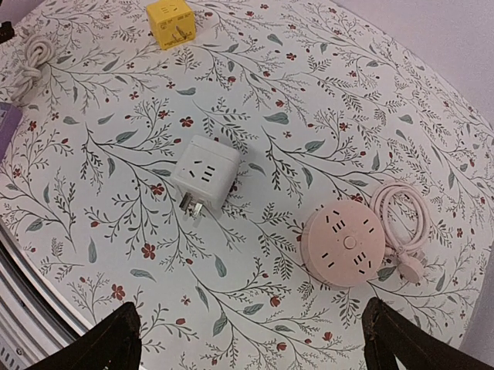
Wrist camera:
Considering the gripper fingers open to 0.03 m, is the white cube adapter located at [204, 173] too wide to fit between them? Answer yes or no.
Yes
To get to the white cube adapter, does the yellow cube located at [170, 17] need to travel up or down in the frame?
Down
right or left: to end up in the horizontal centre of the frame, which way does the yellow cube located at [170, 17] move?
Right
